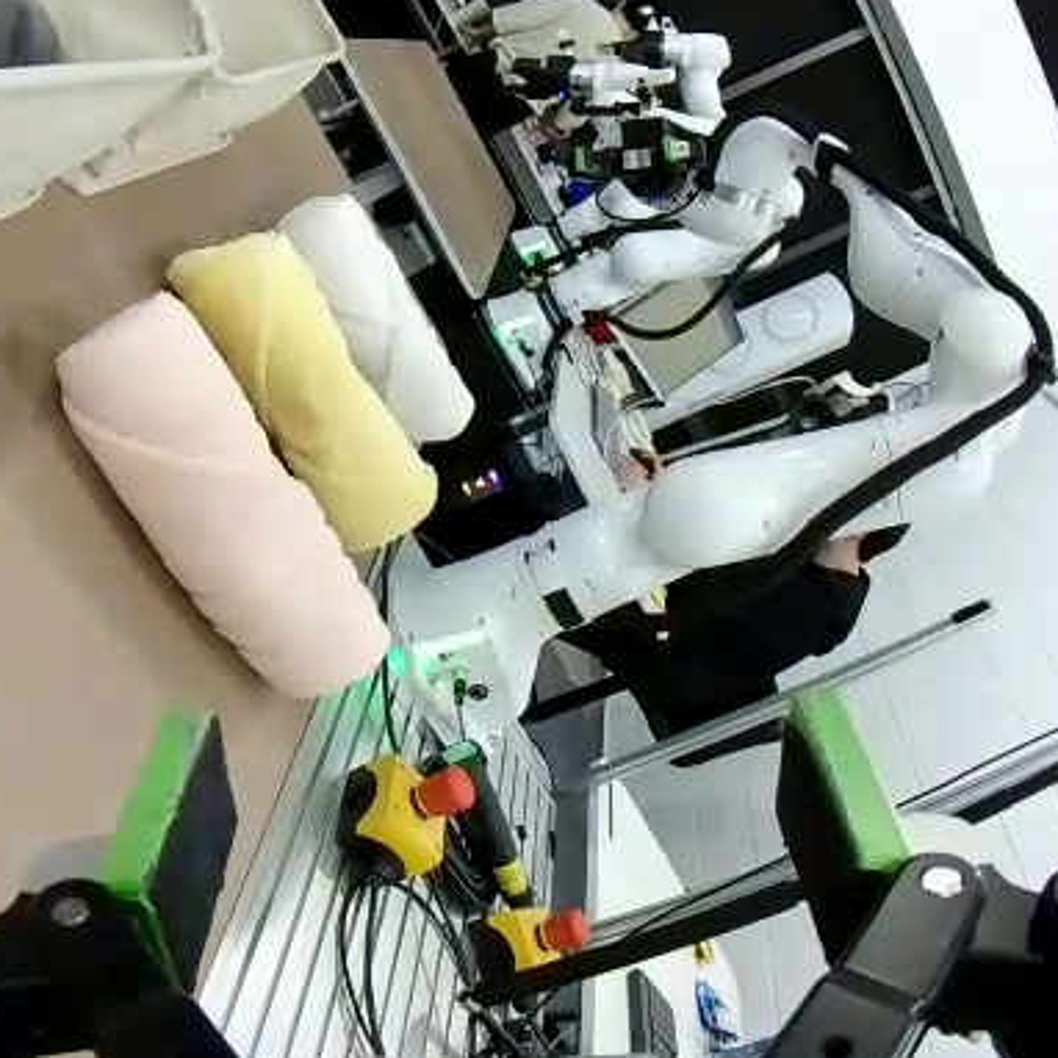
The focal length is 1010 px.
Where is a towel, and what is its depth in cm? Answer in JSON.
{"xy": [156, 411], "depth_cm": 43.5}
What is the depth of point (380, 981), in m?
0.709
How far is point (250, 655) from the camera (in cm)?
49.1
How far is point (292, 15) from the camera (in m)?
0.734
